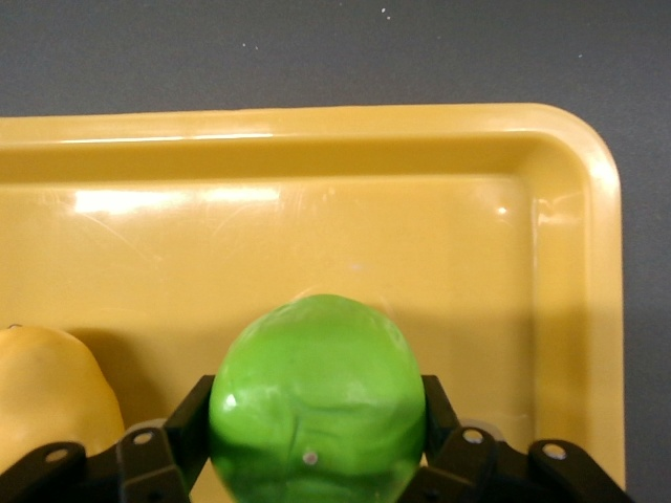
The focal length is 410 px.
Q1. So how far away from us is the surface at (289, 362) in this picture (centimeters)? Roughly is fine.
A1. 13 centimeters

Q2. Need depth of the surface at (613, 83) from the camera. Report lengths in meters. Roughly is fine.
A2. 0.19 meters

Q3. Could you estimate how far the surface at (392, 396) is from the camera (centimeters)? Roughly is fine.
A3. 13 centimeters

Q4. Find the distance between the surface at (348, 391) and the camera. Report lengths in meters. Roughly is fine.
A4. 0.12 meters

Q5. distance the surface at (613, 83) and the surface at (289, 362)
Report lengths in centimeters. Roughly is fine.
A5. 20 centimeters

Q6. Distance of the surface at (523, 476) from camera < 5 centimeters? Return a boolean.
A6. false

